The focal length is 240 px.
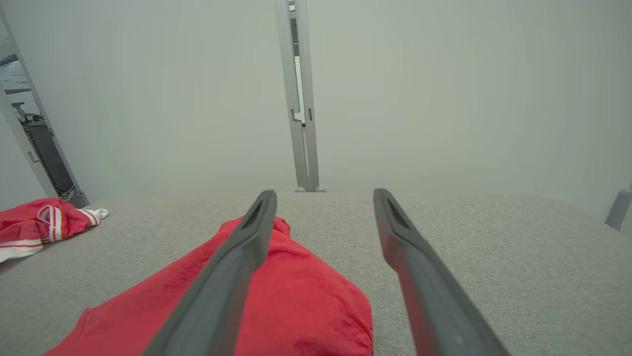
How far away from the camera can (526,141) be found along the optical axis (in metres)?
0.666

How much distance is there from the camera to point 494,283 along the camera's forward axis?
0.264 m

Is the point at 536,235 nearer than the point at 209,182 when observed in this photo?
Yes

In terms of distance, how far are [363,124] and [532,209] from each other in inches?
17.45

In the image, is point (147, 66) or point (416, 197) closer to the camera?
point (416, 197)

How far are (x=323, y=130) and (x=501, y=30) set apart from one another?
512 millimetres

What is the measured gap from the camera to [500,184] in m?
0.724

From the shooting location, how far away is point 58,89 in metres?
0.831

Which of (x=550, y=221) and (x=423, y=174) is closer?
(x=550, y=221)

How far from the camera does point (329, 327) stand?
0.545ft

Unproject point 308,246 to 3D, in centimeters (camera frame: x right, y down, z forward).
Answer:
(-1.0, 9.5, 33.4)

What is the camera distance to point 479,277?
0.272 m

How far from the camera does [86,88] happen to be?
0.813 m

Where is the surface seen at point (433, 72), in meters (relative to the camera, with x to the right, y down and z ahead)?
(0.312, -0.276, 0.640)

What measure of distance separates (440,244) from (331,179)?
0.504 m

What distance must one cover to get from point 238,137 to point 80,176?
74.7 cm

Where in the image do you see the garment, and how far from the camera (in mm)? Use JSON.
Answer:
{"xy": [277, 296], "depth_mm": 186}

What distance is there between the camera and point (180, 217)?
444mm
